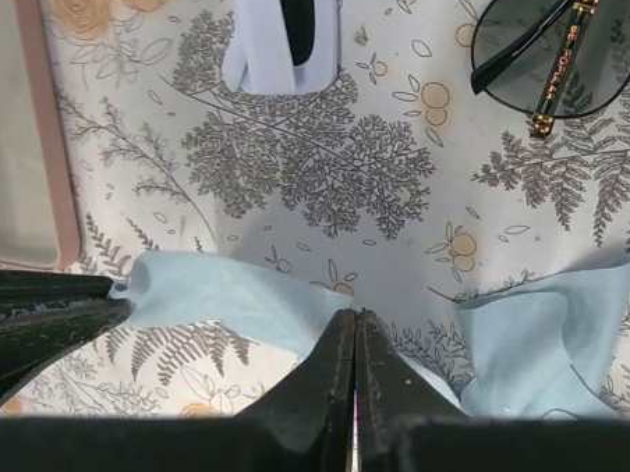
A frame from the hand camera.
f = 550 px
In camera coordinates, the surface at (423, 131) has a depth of 21.3cm.
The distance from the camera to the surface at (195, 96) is 25.6cm.
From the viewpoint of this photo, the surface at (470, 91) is 20.1cm away.
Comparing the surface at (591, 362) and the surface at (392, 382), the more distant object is the surface at (591, 362).
